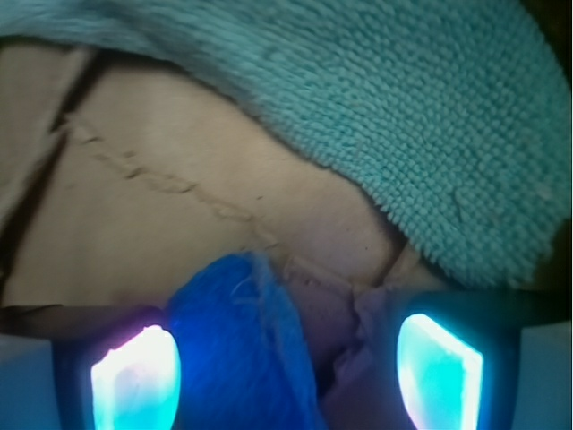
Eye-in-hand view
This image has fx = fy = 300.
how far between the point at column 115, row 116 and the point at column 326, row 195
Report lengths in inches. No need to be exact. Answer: Roughly 3 in in a straight line.
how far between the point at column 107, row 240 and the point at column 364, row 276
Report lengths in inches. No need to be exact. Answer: Roughly 3 in in a straight line.
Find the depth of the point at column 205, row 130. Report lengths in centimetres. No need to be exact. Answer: Looks like 9 cm.
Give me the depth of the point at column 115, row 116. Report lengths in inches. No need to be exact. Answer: Depth: 3 in.
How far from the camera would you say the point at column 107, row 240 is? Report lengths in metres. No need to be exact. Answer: It's 0.09 m away.
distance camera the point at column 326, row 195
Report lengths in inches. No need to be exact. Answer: It's roughly 3 in from the lens.
